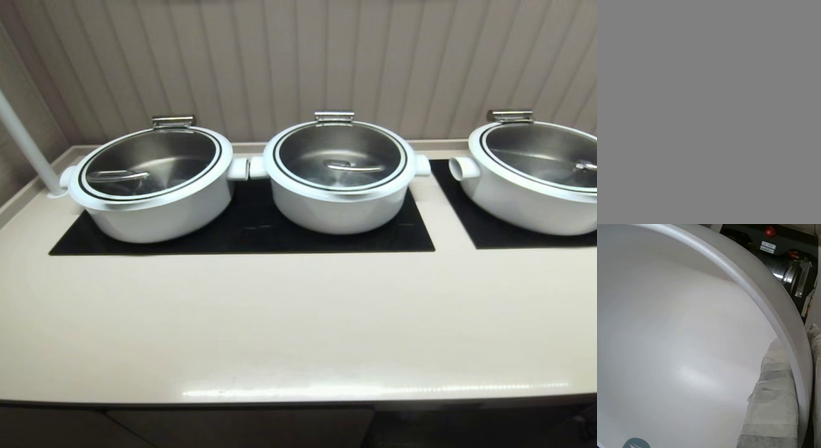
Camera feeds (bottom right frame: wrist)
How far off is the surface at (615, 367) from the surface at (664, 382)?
3.0cm

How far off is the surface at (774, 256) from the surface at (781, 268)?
3.8cm

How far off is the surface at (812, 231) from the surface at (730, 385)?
62.3cm

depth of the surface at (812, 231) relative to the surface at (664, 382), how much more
49.1cm

